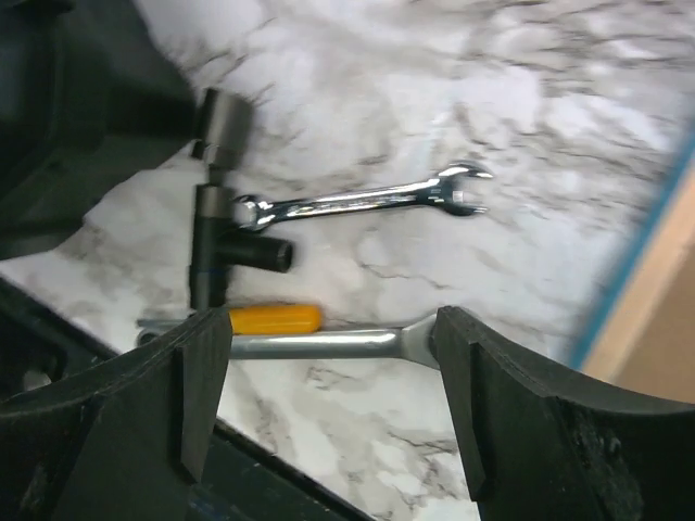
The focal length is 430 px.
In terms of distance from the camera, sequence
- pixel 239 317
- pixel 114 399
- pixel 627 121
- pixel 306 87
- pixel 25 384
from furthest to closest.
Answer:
1. pixel 25 384
2. pixel 239 317
3. pixel 306 87
4. pixel 627 121
5. pixel 114 399

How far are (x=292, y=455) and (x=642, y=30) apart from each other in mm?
304

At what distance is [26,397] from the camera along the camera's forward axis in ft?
0.250

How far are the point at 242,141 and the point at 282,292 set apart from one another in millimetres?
92

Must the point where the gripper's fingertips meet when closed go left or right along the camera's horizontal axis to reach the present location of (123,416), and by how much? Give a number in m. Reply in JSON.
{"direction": "left", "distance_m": 0.036}

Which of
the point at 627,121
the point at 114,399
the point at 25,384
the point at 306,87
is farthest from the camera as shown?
the point at 25,384

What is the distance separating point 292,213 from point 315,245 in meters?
0.023

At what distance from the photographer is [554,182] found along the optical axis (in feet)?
0.696

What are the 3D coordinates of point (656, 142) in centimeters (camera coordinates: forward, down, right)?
(19.7, -5.6, 14.3)

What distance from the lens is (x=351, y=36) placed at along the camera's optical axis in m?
0.228

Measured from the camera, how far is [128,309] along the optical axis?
30.2 centimetres

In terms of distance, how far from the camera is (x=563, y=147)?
0.208 m

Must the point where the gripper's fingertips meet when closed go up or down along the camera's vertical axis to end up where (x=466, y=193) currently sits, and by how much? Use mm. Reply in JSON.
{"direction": "up", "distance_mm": 56}

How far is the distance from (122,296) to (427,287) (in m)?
0.216

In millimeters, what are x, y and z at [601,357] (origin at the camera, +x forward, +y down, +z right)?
(201, 45, 119)

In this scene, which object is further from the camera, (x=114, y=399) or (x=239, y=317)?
(x=239, y=317)

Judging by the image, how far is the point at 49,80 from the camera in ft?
0.498

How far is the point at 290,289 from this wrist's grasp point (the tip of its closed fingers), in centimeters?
11.8

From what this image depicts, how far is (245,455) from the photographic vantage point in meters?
0.296

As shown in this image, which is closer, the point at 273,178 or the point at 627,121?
the point at 627,121

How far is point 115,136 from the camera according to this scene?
0.655 feet

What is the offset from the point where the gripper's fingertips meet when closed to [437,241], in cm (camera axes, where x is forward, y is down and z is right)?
(8.4, -3.1, 5.3)

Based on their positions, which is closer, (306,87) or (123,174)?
(306,87)

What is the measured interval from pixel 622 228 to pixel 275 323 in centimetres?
19.2

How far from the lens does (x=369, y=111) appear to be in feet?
0.762

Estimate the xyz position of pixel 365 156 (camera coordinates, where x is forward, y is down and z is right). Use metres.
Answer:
(0.237, -0.059, 0.008)

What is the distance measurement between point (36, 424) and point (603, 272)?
0.231m
